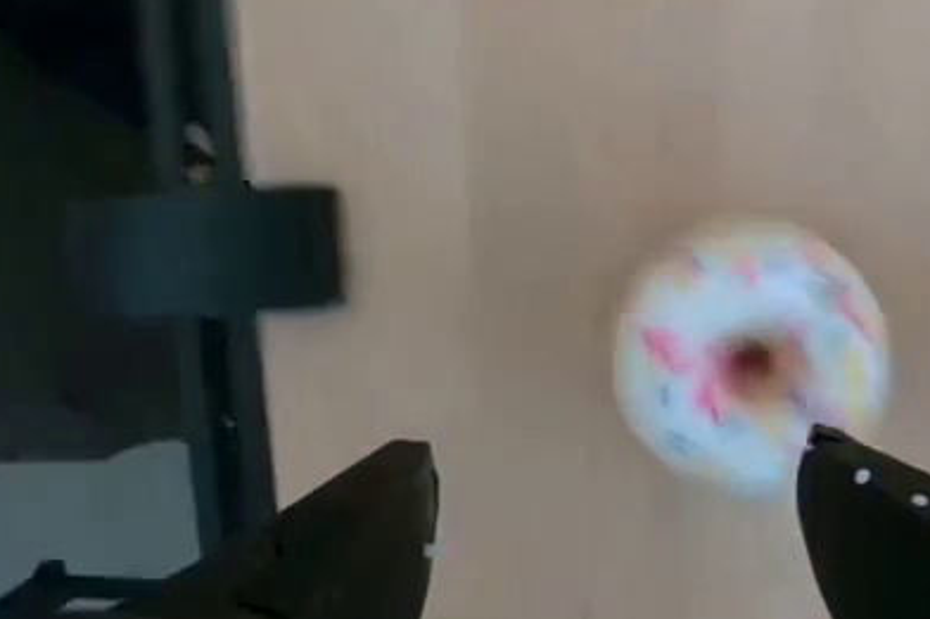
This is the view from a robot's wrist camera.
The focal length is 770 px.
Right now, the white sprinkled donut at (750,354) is 3.9 centimeters from the gripper tips.
